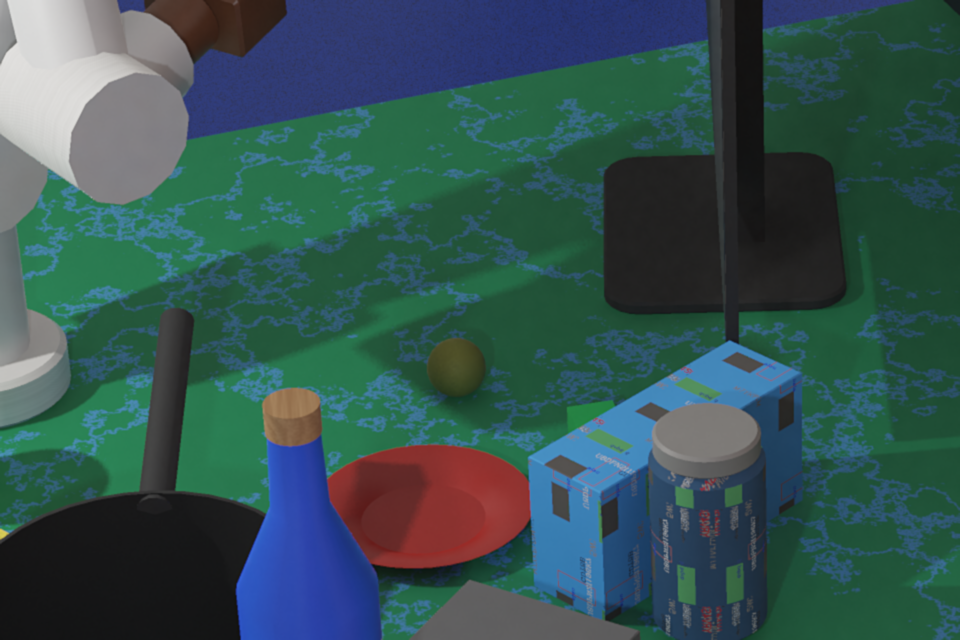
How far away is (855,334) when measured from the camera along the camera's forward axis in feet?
8.286

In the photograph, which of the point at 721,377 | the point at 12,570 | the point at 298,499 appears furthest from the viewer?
the point at 721,377

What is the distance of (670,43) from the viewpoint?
4379 millimetres

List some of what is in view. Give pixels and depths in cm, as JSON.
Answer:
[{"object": "box", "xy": [613, 477], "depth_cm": 220.8}, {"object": "jar", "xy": [708, 523], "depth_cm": 216.6}]

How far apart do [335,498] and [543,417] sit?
173 mm

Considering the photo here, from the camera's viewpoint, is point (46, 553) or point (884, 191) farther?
point (884, 191)

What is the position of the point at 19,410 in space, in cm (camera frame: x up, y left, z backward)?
(-6.1, 31.0, -246.8)

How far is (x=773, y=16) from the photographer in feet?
14.530

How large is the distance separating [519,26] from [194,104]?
41.9 centimetres

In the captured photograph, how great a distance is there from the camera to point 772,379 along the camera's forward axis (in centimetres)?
229.6

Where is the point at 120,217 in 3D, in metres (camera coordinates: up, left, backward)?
(0.076, 0.267, -2.721)

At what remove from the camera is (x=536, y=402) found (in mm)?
2469

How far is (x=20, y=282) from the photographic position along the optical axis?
2.471 metres

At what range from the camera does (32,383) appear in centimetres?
246.6

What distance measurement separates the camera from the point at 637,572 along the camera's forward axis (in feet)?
7.376

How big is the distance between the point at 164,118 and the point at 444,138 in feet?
1.708

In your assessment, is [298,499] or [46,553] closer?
[298,499]

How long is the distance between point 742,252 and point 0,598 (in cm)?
68.8
